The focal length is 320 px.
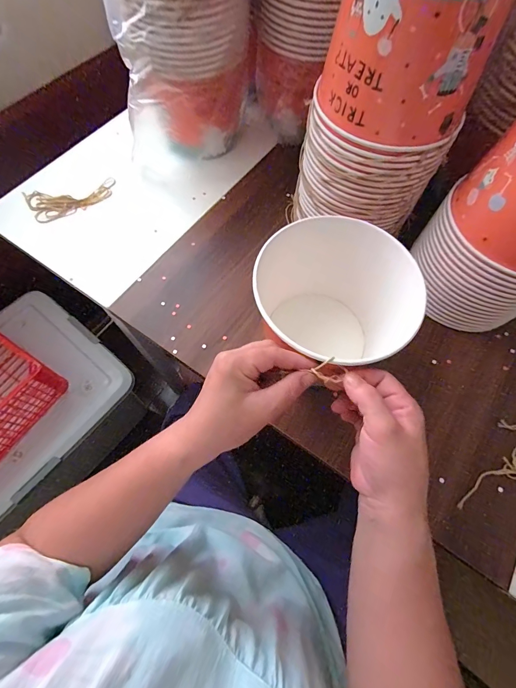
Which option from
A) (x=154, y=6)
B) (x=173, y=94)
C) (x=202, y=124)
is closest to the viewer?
(x=154, y=6)

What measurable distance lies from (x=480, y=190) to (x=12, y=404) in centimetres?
90.4

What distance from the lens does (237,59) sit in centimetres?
44.4

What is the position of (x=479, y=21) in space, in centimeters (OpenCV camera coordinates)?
(17.3, -25.2, 25.0)

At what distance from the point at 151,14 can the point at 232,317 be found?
0.367 meters

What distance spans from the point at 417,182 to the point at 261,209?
0.239 m

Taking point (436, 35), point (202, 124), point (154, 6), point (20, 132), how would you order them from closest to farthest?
point (436, 35), point (154, 6), point (202, 124), point (20, 132)

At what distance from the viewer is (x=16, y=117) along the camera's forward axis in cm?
69.6

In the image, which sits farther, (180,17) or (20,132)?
(20,132)

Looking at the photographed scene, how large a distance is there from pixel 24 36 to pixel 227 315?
2.860ft

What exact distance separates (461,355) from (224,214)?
0.406 m

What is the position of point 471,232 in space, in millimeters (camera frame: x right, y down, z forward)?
(226, -118, 338)

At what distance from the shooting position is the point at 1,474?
73.1 centimetres

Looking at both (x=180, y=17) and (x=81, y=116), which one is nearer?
(x=180, y=17)

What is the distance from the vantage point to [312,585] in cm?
44.1

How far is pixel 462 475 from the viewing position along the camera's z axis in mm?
365

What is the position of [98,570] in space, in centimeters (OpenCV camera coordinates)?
(-14.7, 20.9, 29.5)

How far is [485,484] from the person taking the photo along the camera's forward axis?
1.185 ft

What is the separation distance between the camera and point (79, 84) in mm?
739

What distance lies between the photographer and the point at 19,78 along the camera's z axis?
77.8 centimetres

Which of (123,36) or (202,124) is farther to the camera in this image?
(202,124)

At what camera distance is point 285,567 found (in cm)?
42.2

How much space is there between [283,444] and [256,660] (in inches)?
16.35
